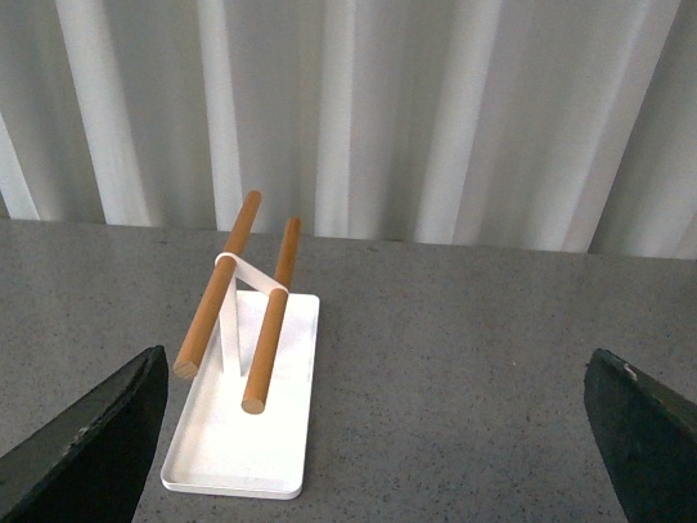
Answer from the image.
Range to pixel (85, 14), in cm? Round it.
55 centimetres
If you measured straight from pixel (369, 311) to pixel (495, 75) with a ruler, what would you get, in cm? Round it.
31 centimetres
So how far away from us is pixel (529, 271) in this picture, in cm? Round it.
69 centimetres
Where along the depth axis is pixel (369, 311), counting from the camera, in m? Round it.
0.58 metres
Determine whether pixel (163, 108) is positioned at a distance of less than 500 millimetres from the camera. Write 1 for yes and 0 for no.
0
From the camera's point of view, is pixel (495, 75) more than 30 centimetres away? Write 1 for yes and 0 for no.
1
